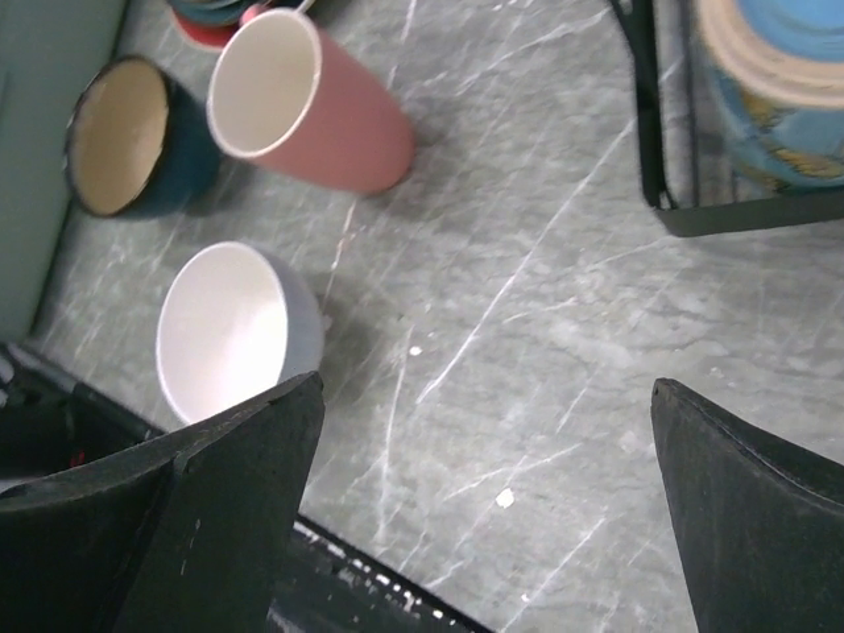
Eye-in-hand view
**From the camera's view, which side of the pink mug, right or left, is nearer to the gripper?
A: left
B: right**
B

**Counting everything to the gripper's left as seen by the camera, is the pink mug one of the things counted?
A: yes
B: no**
A

